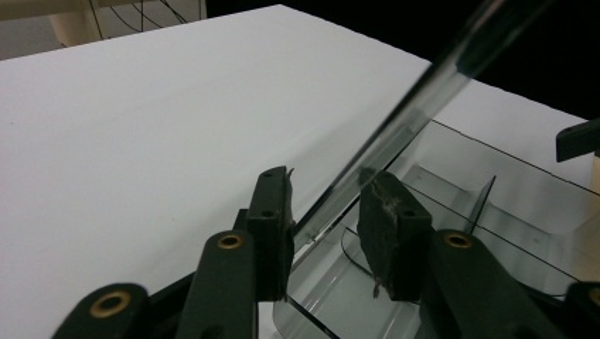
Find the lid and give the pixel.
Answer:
(396, 134)

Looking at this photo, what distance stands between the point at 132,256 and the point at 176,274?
0.029 meters

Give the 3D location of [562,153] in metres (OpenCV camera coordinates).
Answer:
(0.195, -0.012, 0.226)

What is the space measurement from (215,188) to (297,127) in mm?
109

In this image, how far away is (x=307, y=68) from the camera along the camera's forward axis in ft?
1.307

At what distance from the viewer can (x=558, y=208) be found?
0.206 meters

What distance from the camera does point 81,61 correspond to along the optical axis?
338 mm

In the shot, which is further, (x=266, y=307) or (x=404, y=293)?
(x=266, y=307)

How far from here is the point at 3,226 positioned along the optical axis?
17.7 centimetres

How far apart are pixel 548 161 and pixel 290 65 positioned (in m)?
0.301

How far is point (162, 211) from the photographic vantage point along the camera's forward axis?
19.9cm

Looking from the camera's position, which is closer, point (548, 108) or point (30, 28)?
point (548, 108)

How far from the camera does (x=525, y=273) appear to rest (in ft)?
0.640

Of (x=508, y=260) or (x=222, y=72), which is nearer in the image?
(x=508, y=260)

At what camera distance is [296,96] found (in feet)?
1.115

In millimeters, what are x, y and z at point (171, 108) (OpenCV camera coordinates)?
(-123, -59, 292)

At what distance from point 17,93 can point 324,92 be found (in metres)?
0.298

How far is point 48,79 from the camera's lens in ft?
0.994
